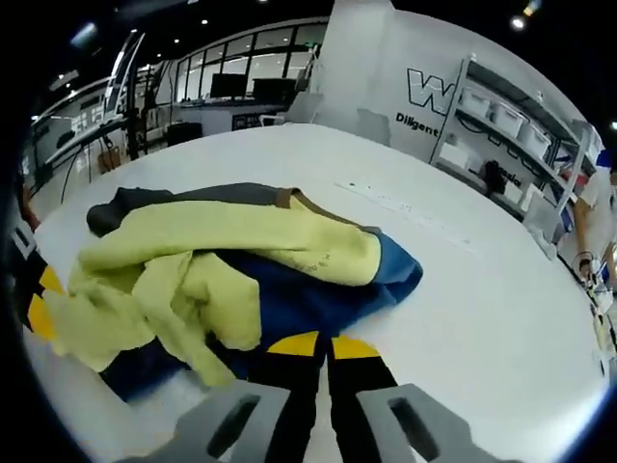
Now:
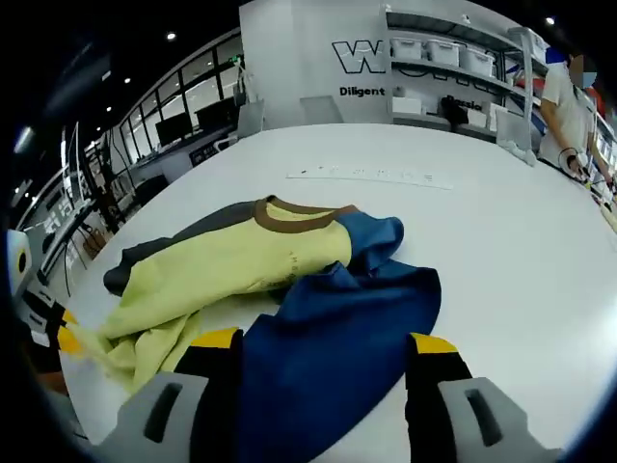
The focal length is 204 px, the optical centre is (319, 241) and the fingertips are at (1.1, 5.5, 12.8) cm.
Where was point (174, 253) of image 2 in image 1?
[176, 210]
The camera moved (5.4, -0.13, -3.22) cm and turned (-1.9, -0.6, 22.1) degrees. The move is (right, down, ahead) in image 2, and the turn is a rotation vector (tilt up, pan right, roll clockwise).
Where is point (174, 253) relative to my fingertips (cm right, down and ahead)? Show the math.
Same point in image 1: (176, 210)
Lens distortion: too large to triangulate
Depth by eye ≈ 22.1 cm
Right of the camera ≈ -19.3 cm
Down from the camera ≈ 1.5 cm
From the fingertips = (right, down, depth) - fingertips = (-19.3, 1.5, 22.1) - (1.1, 5.5, 12.8) = (-20.4, -4.0, 9.3) cm
Would closing now pinch that exact spot? no
